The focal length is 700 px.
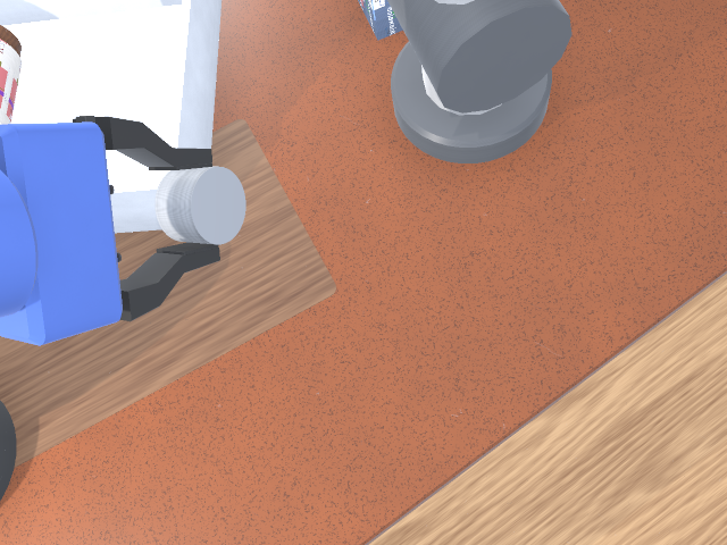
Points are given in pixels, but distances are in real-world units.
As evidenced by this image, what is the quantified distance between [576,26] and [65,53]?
0.51 m

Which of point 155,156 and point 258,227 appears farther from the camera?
point 258,227

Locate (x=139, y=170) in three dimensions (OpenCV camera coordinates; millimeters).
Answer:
(-210, -95, 649)

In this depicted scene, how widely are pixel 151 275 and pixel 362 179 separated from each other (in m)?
0.27

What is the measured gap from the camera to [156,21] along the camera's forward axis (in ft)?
2.33

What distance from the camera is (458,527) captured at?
1143 millimetres

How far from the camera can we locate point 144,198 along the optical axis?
1.866ft

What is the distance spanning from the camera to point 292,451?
543 mm

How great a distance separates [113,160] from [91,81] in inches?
3.93

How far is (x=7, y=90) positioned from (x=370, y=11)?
0.35 m

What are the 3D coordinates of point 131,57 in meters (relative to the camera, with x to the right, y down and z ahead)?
(-0.234, -0.216, 0.698)

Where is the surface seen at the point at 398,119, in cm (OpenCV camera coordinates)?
(3.0, -13.5, 61.9)

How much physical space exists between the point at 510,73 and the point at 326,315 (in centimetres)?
23.7

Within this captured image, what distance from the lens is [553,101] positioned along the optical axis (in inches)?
24.45

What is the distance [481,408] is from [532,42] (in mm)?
269

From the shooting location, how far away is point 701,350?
1.19 meters

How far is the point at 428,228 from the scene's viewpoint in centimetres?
59.4

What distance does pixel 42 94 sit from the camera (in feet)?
2.29

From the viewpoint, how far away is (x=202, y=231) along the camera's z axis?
399 millimetres
